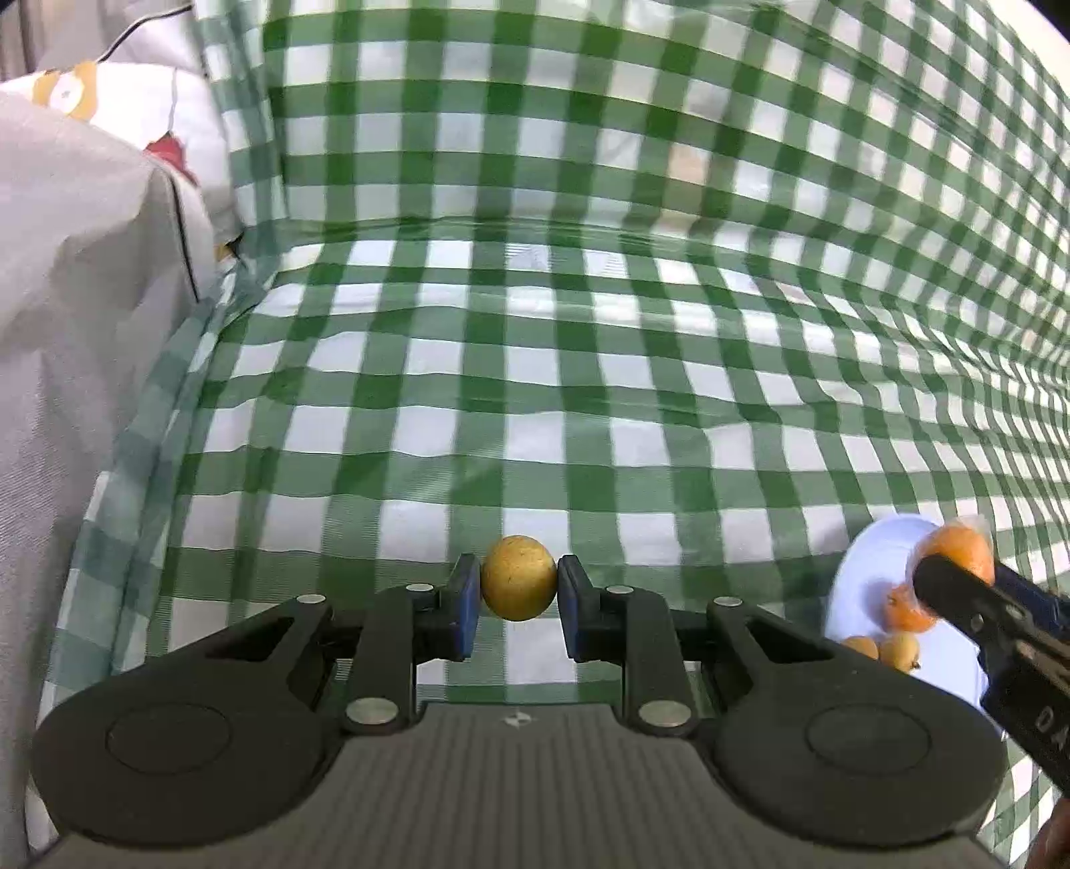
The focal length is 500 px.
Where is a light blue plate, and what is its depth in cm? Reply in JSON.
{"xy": [875, 562], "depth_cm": 24.8}
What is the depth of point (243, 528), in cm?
21.7
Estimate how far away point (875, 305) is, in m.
0.41
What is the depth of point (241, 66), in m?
0.22
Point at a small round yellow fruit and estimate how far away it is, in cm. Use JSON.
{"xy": [518, 580], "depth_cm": 13.4}
